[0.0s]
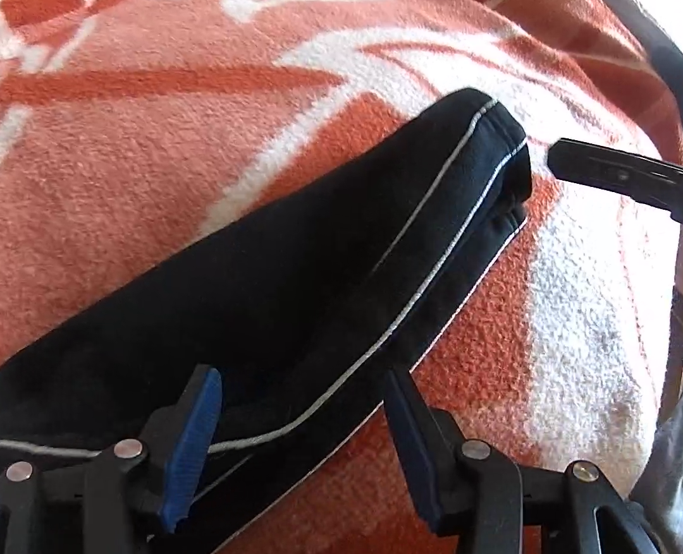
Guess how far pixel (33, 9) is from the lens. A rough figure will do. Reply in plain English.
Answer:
Pixel (33, 9) is at a depth of 258 millimeters.
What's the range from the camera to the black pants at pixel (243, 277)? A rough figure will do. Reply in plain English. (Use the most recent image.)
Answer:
The depth of the black pants at pixel (243, 277) is 161 millimeters.
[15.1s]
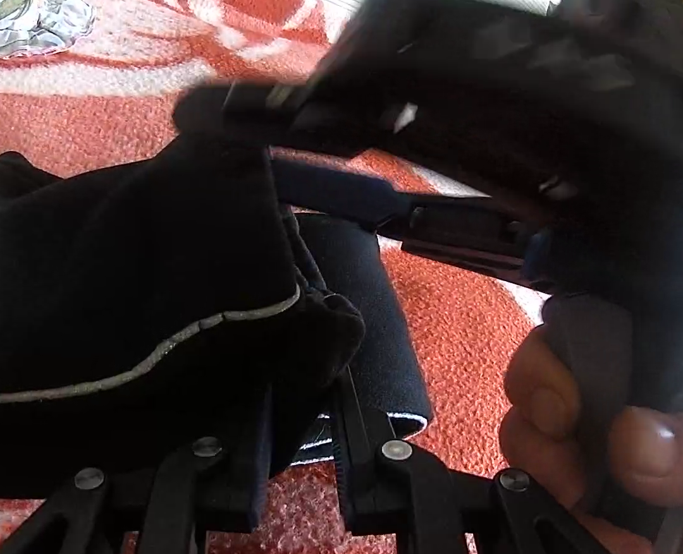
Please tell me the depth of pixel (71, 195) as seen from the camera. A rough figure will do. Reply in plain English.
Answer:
By my estimate, pixel (71, 195) is 95 millimeters from the camera.
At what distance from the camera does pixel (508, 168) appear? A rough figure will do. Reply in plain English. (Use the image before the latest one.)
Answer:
Seen from the camera, pixel (508, 168) lies at a depth of 194 millimeters.
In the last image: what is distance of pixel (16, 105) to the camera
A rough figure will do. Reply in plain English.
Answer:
Pixel (16, 105) sits 174 millimeters from the camera.
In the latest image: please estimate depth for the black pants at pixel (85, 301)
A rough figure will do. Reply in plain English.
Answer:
Looking through the camera, the black pants at pixel (85, 301) are about 82 millimeters away.
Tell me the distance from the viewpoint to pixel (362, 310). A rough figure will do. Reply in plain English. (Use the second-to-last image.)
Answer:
The depth of pixel (362, 310) is 154 millimeters.
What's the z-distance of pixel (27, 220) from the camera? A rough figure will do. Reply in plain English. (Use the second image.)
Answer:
The distance between the lens and pixel (27, 220) is 89 millimeters.
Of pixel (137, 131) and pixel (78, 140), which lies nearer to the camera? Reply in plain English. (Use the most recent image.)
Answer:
Weighing pixel (137, 131) against pixel (78, 140) for camera distance, the nearer is pixel (78, 140).
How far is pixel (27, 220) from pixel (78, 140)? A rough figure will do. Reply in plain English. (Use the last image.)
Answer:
The segment joining pixel (27, 220) and pixel (78, 140) has a length of 145 millimeters.
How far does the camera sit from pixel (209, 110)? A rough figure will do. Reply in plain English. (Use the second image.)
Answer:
Measured from the camera, pixel (209, 110) is 86 millimeters away.
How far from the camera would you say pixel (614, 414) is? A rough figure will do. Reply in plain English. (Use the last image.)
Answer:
Looking through the camera, pixel (614, 414) is about 69 millimeters away.
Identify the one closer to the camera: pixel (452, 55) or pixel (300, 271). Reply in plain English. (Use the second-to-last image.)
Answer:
Comparing pixel (452, 55) with pixel (300, 271), the nearer to the camera is pixel (300, 271).
